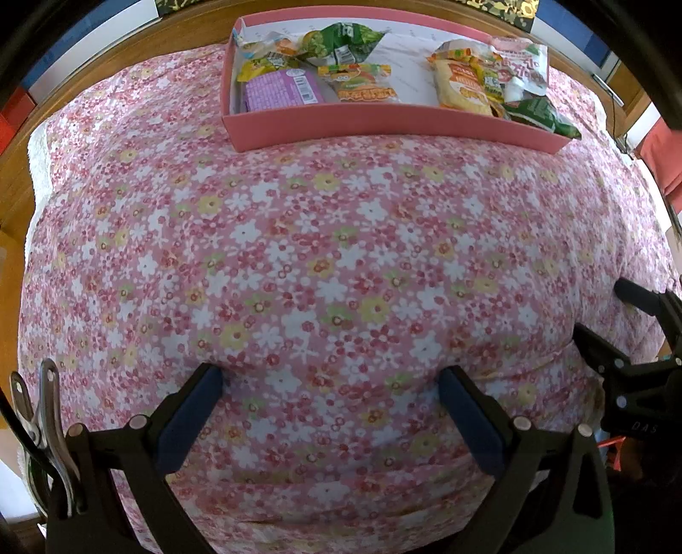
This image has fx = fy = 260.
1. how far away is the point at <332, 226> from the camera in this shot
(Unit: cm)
11.7 centimeters, roughly.
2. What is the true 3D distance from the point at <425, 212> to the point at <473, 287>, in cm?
Estimated: 4.4 centimeters.
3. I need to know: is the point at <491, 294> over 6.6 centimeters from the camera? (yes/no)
Yes.
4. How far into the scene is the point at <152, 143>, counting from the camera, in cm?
13.0 centimeters from the camera.
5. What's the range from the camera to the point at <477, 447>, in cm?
About 6.3 centimeters from the camera.
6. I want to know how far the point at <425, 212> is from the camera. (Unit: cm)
Depth: 12.1 centimeters.
